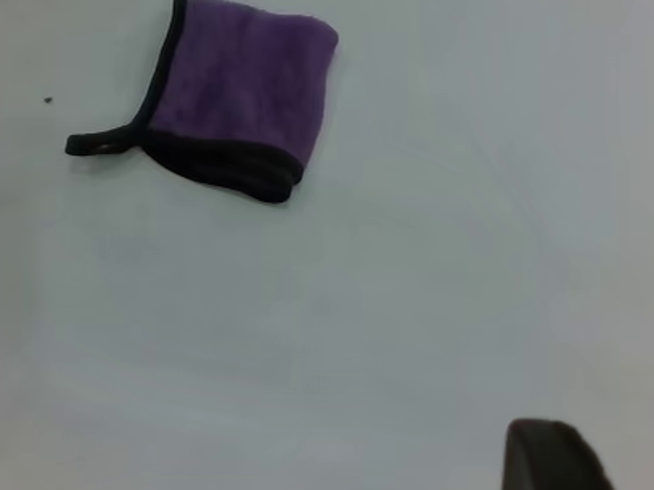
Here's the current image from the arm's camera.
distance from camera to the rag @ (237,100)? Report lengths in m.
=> 0.567 metres
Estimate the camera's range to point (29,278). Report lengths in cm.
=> 50.4 centimetres
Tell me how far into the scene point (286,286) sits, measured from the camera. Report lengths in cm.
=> 52.3 centimetres
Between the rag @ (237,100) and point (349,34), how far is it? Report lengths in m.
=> 0.100 metres
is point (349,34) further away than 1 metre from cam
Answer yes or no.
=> no
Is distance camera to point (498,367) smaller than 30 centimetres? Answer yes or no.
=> no
